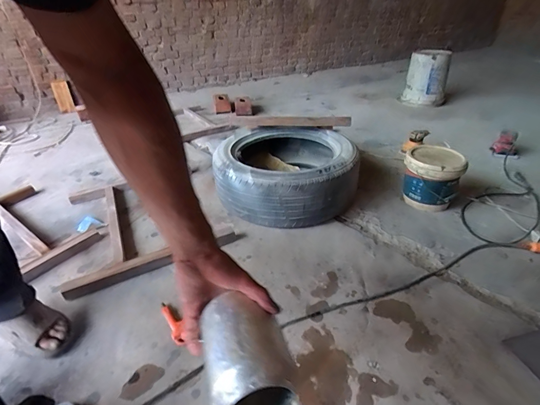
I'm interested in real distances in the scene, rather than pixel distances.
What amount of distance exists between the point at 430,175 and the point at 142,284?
3.505 feet

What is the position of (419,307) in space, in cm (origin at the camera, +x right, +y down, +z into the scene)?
(41.0, 28.9, 87.5)

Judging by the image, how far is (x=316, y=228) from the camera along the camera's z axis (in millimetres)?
1201

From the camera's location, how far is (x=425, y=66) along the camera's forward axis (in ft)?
7.63

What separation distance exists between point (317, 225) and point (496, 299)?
582 millimetres

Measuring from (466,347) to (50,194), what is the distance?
5.677 ft

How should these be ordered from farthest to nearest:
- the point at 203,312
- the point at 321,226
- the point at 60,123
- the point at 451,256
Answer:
the point at 60,123 → the point at 321,226 → the point at 451,256 → the point at 203,312

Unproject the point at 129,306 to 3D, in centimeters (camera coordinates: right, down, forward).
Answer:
(-40.6, 29.8, 91.6)

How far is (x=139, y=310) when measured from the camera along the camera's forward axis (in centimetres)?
90.0

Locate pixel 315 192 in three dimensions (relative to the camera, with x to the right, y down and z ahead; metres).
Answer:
(0.158, -0.033, 1.105)

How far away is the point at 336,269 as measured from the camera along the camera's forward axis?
1012 millimetres

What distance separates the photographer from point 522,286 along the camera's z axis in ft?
3.02

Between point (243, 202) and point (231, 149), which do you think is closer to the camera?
point (243, 202)

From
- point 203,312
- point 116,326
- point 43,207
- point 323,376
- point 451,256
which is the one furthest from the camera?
point 43,207

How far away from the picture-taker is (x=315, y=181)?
109.5 centimetres

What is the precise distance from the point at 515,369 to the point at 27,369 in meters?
1.15

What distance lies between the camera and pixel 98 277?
3.233ft

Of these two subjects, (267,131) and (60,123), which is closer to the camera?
(267,131)

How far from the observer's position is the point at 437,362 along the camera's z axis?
74.2 centimetres

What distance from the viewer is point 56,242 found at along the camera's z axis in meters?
1.18

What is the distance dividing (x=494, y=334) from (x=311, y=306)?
1.495 ft

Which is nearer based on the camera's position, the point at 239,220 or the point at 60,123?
the point at 239,220

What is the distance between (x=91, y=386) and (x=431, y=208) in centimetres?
123.7
